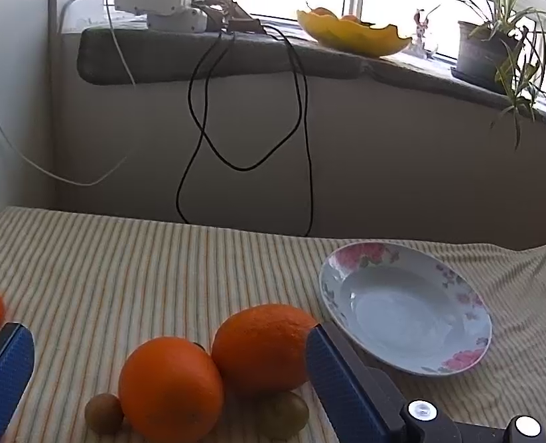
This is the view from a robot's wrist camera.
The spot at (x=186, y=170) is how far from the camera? ~61.2 cm
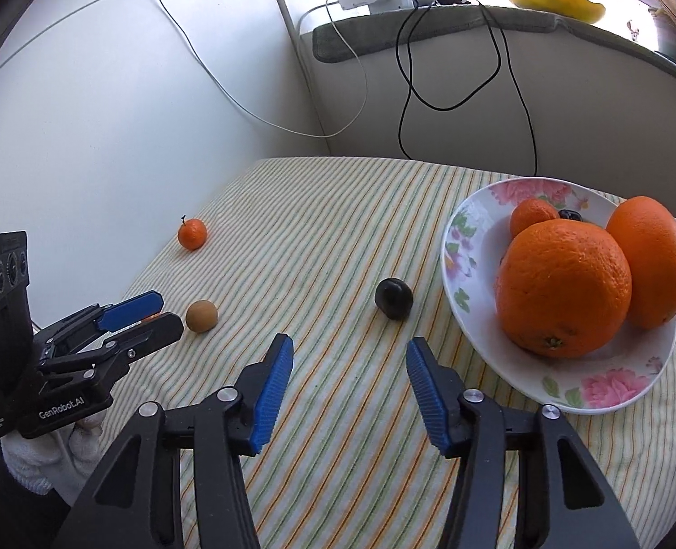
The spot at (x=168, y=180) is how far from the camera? ~31.2 cm
